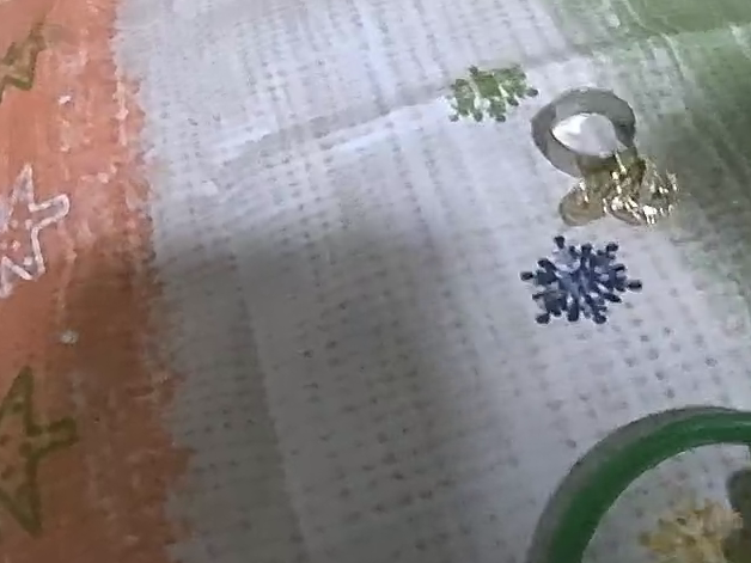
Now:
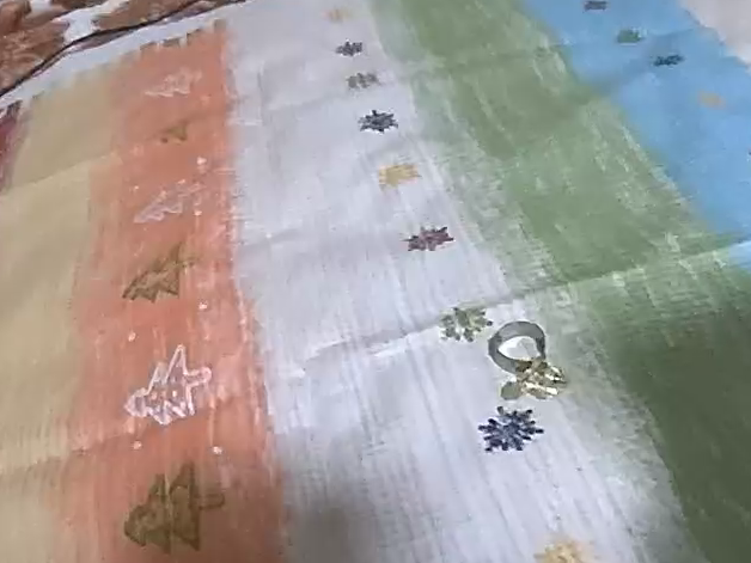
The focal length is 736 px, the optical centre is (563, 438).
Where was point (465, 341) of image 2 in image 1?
[492, 121]
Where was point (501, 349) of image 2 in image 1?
[557, 134]
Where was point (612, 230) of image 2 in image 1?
out of view
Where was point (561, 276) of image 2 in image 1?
[648, 25]
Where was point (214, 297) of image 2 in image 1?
[82, 82]
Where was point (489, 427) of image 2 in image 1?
[542, 275]
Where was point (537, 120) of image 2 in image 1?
out of view
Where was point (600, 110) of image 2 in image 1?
out of view
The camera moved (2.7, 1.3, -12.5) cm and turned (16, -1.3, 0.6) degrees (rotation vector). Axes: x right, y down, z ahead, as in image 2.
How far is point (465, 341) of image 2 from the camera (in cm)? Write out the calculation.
Same point in image 1: (492, 121)
Lens distortion: too large to triangulate
Depth by eye ≈ 30.2 cm
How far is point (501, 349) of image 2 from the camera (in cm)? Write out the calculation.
Same point in image 1: (557, 134)
Lens distortion: too large to triangulate
Depth by eye ≈ 29.9 cm
